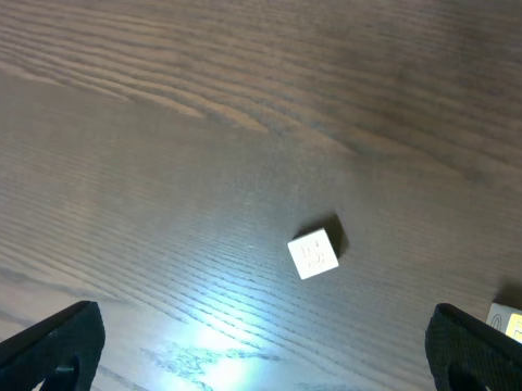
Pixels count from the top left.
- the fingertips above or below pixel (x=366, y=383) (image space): above
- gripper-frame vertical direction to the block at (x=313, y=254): down
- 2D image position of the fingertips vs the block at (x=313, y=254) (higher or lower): lower
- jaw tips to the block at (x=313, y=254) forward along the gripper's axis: 6.0 in
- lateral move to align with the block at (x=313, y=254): right 1.6 in
